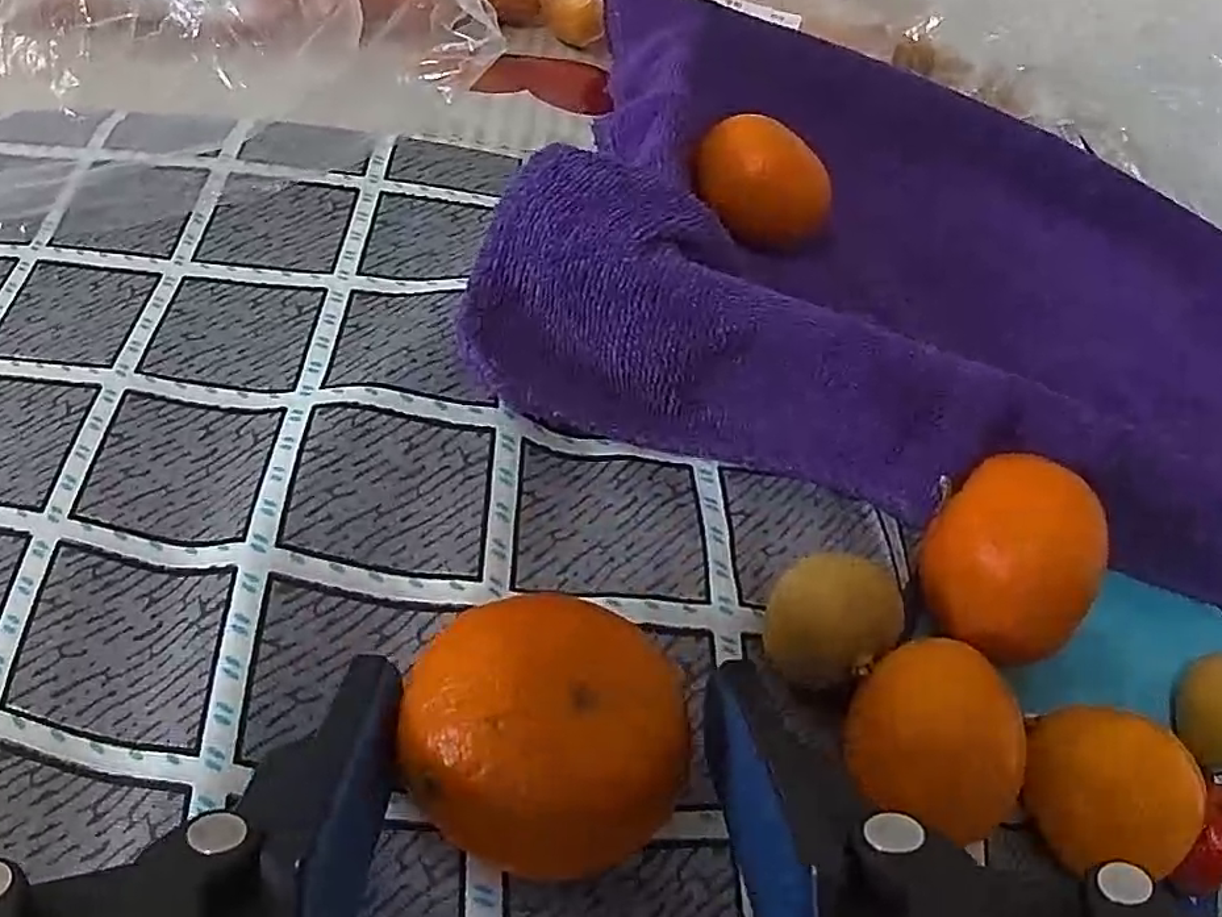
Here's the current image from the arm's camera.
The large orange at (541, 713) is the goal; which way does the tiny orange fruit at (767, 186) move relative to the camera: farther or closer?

Closer.

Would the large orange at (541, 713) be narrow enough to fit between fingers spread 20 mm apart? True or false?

False.

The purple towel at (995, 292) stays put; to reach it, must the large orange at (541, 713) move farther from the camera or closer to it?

Farther.

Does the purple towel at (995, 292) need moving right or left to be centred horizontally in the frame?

Left.

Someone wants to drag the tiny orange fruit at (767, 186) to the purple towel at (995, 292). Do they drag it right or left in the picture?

Right.

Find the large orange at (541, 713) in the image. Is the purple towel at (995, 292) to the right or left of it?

Right.

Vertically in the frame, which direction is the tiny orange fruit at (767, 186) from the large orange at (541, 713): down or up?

Up.

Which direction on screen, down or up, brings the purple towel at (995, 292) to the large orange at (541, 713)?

Down.

